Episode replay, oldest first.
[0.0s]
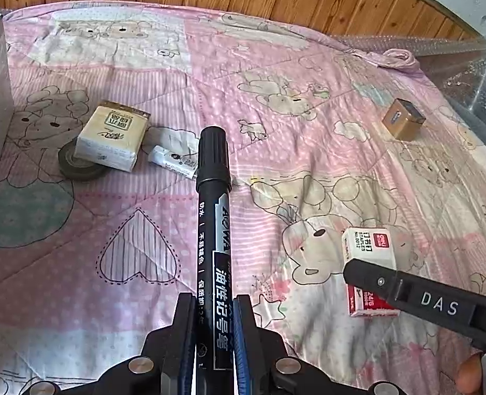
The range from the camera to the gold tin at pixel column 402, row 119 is 46.1 cm.
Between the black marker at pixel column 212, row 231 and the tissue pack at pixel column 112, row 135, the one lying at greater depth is the tissue pack.
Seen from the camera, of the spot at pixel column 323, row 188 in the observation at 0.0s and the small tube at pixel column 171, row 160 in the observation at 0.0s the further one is the spot at pixel column 323, row 188 in the observation at 0.0s.
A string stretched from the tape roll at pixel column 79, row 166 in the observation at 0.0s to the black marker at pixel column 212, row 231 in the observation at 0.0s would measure 19.0 cm.
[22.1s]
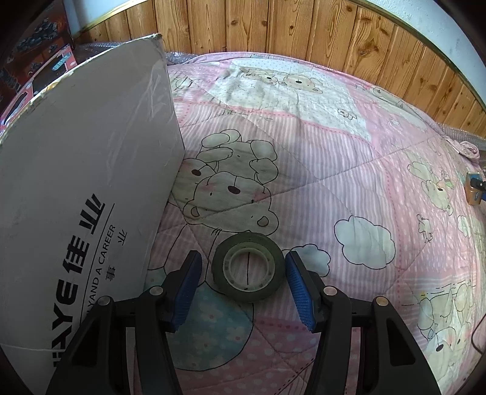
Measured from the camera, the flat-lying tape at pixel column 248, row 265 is 12.5 cm away.
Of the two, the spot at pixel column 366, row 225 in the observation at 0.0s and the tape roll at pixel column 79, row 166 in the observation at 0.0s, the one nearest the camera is the tape roll at pixel column 79, row 166 in the observation at 0.0s.
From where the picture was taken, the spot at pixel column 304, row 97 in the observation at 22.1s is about 24.4 cm away.
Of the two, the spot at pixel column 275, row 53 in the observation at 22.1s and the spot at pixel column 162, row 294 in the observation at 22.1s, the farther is the spot at pixel column 275, row 53 in the observation at 22.1s.
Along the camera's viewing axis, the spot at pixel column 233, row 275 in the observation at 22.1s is 12.1 cm out.
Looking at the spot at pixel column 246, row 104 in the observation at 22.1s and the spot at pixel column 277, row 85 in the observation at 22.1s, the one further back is the spot at pixel column 277, row 85 in the observation at 22.1s.
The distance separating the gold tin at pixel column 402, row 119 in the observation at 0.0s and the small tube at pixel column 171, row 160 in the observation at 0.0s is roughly 37.5 cm.
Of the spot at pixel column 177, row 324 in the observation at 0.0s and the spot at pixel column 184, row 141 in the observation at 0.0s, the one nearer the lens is the spot at pixel column 177, row 324 in the observation at 0.0s.
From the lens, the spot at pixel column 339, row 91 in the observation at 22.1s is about 27.5 cm away.
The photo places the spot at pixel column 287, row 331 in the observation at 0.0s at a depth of 22.5 cm.
